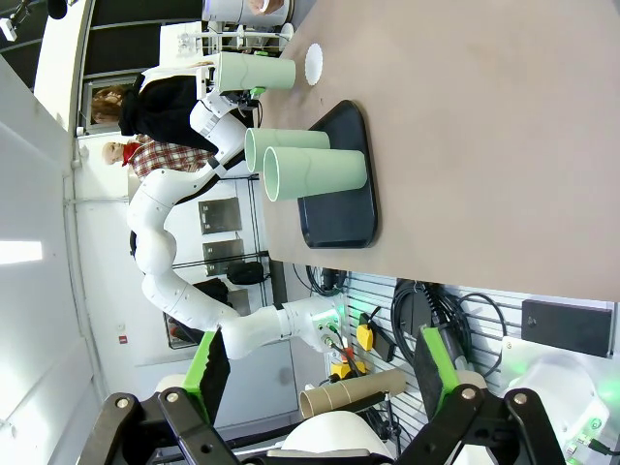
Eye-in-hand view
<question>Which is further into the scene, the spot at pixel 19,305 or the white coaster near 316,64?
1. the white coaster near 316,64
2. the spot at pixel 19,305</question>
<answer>2</answer>
